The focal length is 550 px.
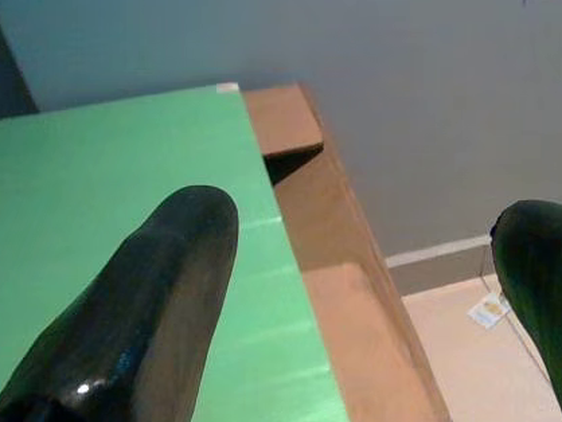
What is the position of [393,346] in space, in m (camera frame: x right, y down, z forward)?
(0.079, 0.095, 0.385)

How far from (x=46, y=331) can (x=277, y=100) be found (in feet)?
2.055

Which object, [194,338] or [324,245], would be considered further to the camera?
[324,245]

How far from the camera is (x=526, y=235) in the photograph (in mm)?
88

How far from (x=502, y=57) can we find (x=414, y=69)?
0.139 m

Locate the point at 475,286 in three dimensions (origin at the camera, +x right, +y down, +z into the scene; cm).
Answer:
(38.3, 15.0, 106.1)

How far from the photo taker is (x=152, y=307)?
6.7cm

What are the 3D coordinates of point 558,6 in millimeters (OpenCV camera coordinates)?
(400, -295, 739)

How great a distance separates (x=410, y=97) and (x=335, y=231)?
374 mm

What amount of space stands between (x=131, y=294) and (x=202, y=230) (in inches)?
0.79

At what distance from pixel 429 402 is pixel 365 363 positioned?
0.049 m

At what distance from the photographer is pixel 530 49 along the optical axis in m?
0.775

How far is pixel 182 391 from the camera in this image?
77 millimetres

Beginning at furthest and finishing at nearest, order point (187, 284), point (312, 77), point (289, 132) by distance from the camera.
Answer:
point (312, 77) → point (289, 132) → point (187, 284)

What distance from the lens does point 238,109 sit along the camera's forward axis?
64.4 centimetres

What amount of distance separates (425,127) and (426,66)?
0.102m

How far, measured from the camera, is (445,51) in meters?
0.757

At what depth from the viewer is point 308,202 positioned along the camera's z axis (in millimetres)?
545

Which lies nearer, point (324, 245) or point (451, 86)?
point (324, 245)

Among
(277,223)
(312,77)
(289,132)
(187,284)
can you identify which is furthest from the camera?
(312,77)

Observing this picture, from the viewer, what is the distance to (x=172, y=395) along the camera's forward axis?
7.3 cm

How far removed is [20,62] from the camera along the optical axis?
0.660 m
